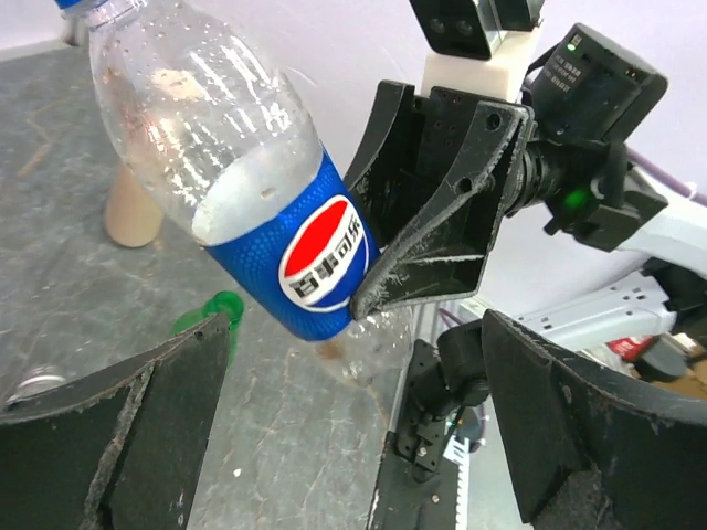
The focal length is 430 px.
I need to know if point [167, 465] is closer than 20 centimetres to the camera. yes
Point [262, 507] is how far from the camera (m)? I'd say 0.413 metres.
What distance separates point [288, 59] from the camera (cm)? Maybe 66.9 centimetres.
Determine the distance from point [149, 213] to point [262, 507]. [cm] I get 33.3 centimetres.
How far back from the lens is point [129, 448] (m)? Maybe 0.084 metres.
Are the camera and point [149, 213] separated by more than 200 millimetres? yes
